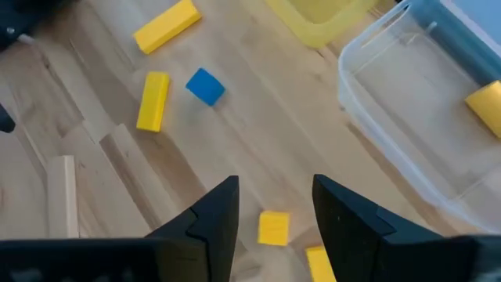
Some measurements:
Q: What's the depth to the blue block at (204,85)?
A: 30.0 centimetres
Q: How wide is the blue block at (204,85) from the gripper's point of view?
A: 3.9 centimetres
